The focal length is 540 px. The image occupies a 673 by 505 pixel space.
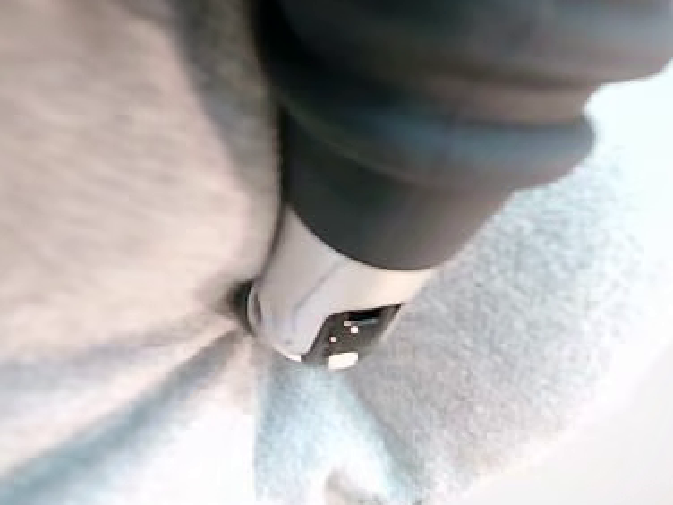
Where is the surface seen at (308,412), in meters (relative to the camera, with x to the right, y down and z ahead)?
(-0.006, 0.031, 0.109)

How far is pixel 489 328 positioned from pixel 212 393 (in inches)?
2.18

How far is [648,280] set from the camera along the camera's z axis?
0.117 meters

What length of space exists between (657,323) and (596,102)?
49 mm

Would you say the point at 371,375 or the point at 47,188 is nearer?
the point at 47,188

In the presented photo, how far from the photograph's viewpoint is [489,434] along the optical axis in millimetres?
112

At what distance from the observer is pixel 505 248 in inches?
4.24

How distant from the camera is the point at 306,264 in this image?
8.3 cm

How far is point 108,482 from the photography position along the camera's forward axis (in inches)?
3.17

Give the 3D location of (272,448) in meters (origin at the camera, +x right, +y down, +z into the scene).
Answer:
(-0.013, 0.038, 0.107)

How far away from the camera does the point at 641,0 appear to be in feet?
0.213

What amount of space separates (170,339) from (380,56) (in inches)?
2.05

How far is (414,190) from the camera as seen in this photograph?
0.075 m

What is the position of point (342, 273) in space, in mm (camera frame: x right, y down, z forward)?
(1, 3, 83)

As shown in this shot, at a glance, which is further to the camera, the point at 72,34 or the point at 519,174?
the point at 519,174

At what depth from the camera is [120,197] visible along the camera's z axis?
6.9 cm

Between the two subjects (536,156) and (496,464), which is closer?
(536,156)

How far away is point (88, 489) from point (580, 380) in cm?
9.2

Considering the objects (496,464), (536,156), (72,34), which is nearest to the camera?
(72,34)

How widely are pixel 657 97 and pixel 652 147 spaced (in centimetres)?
1.2

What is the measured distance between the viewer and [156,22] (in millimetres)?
61

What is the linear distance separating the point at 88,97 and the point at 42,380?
0.132ft

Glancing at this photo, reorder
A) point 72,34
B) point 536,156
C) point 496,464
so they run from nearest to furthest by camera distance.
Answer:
1. point 72,34
2. point 536,156
3. point 496,464
